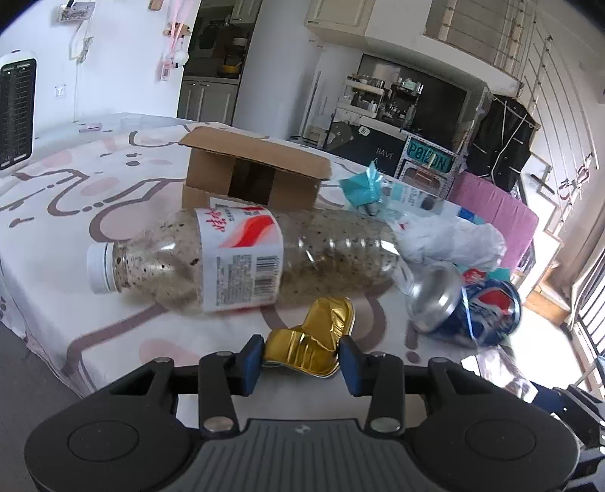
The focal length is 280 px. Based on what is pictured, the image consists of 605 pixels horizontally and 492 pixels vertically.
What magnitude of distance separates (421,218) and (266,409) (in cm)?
23.8

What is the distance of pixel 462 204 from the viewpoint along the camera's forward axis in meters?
1.70

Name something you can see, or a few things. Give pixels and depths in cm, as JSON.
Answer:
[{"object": "table", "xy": [76, 227], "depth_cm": 21.8}]

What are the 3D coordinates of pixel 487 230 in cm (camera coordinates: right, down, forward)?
(18.4, -4.4, 23.5)

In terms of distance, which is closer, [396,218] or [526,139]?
[396,218]

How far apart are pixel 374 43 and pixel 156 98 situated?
5.584ft

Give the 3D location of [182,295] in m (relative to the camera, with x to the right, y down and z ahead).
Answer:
(-0.074, 0.013, 0.161)

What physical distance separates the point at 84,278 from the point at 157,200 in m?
0.15

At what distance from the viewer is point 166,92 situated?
104.6 centimetres

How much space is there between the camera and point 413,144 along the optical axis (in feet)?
6.01

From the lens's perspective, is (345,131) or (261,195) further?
(345,131)

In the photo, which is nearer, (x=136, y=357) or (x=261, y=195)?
(x=136, y=357)

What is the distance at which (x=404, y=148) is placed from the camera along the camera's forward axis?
1875 mm

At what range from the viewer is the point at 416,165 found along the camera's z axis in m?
1.88

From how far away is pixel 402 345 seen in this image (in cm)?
19.9

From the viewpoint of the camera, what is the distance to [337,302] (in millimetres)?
151

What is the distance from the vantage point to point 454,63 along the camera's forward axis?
1363 millimetres

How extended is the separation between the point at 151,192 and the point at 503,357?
426mm
